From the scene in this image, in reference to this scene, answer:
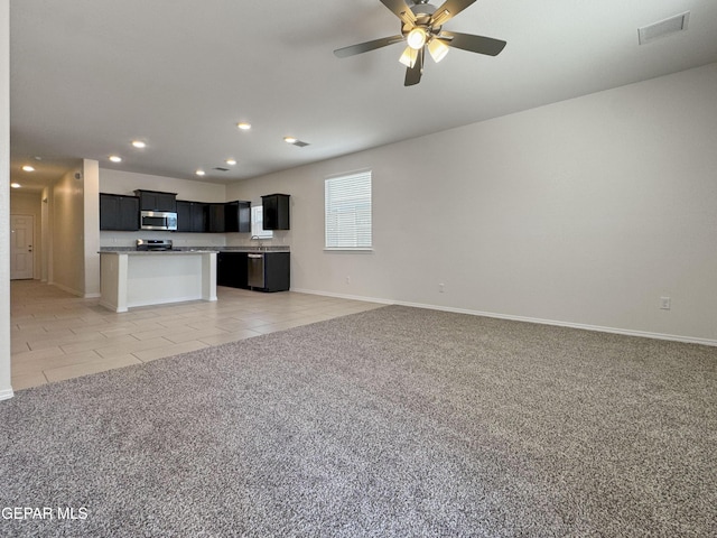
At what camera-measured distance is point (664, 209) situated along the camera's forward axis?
11.5 feet

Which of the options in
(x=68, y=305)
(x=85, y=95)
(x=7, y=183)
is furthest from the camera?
(x=68, y=305)

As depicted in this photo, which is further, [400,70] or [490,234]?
[490,234]

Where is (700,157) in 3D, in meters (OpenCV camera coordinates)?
(3.34, -1.09, 3.34)

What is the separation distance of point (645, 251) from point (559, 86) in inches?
78.1

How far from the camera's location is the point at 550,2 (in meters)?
2.45

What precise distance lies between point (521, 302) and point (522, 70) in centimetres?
267

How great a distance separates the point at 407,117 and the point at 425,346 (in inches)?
119

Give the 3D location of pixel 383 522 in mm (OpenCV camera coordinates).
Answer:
(86, 870, 1175)

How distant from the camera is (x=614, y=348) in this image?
10.7 ft

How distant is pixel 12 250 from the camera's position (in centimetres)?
960

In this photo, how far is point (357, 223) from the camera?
624cm

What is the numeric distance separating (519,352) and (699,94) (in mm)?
3091

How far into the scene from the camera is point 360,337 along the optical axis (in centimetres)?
359

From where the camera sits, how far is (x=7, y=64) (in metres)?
2.02

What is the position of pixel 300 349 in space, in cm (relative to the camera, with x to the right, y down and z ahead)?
(-54, 74, 318)

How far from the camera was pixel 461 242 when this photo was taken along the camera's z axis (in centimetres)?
495

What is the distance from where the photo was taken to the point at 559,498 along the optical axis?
1295 mm

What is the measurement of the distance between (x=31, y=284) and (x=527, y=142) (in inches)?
462

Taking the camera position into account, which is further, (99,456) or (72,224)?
(72,224)

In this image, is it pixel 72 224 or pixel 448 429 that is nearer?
pixel 448 429

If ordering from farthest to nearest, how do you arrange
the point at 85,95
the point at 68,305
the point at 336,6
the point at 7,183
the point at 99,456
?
the point at 68,305 > the point at 85,95 > the point at 336,6 > the point at 7,183 > the point at 99,456

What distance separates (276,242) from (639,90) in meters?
6.62
